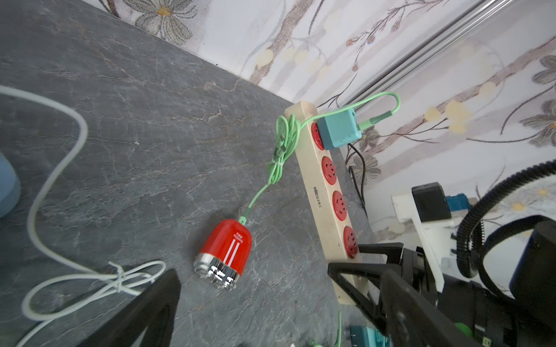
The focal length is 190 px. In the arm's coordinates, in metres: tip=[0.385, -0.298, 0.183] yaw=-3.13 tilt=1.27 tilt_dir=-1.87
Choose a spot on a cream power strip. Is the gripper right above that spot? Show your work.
Cream power strip: pixel (319, 192)
Spot straight below the gripper: (164, 308)
Gap right in the picture ~ 0.097 m
Gap up in the picture ~ 0.109 m
Picture right, in the arm's axes = (cos(yaw), sin(yaw)) = (cos(-3.13), sin(-3.13)) = (-1.000, -0.012)
Picture up, in the arm's axes = (-sin(yaw), cos(yaw)) = (0.012, -1.000)
Move = gap right * picture right + gap up * picture up = 0.097 * (-1.000, -0.012) + 0.109 * (0.012, -1.000) = (-0.096, -0.110) m
Target = tip + move = (0.385, -0.298) + (-0.096, -0.110) = (0.289, -0.408) m
Length of the move = sqrt((-0.096)**2 + (-0.110)**2) = 0.146 m
Lined up (within 0.02 m)? 0.146 >= 0.02, so no
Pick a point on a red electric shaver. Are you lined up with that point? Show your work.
Red electric shaver: pixel (223, 255)
Spot straight below the gripper: (164, 308)
Gap right in the picture ~ 0.031 m
Gap up in the picture ~ 0.044 m
Picture right, in the arm's axes = (cos(yaw), sin(yaw)) = (cos(-3.13), sin(-3.13)) = (-1.000, -0.012)
Picture up, in the arm's axes = (-sin(yaw), cos(yaw)) = (0.012, -1.000)
Move = gap right * picture right + gap up * picture up = 0.031 * (-1.000, -0.012) + 0.044 * (0.012, -1.000) = (-0.030, -0.044) m
Target = tip + move = (0.385, -0.298) + (-0.030, -0.044) = (0.355, -0.342) m
Length of the move = sqrt((-0.030)**2 + (-0.044)**2) = 0.053 m
Lined up (within 0.02 m)? 0.053 >= 0.02, so no
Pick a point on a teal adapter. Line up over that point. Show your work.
Teal adapter: pixel (338, 129)
Spot straight below the gripper: (164, 308)
Gap right in the picture ~ 0.086 m
Gap up in the picture ~ 0.168 m
Picture right, in the arm's axes = (cos(yaw), sin(yaw)) = (cos(-3.13), sin(-3.13)) = (-1.000, -0.012)
Picture up, in the arm's axes = (-sin(yaw), cos(yaw)) = (0.012, -1.000)
Move = gap right * picture right + gap up * picture up = 0.086 * (-1.000, -0.012) + 0.168 * (0.012, -1.000) = (-0.084, -0.169) m
Target = tip + move = (0.385, -0.298) + (-0.084, -0.169) = (0.301, -0.467) m
Length of the move = sqrt((-0.084)**2 + (-0.169)**2) = 0.189 m
Lined up to begin with (within 0.02 m)? 0.189 >= 0.02, so no
